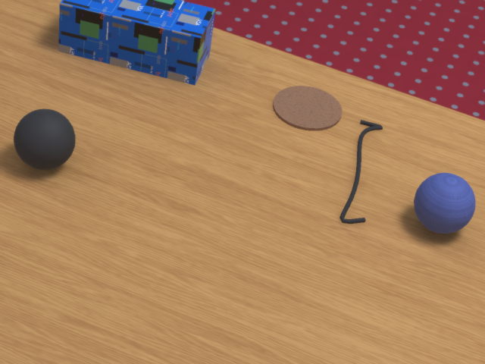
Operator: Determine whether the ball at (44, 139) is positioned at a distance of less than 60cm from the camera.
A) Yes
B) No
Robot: B
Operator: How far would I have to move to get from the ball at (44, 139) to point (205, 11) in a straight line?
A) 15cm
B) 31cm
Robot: B
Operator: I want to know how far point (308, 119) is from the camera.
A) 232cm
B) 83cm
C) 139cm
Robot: C
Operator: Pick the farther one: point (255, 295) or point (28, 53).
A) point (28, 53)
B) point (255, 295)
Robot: A
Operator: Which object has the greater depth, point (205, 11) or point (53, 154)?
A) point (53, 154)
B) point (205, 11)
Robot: B
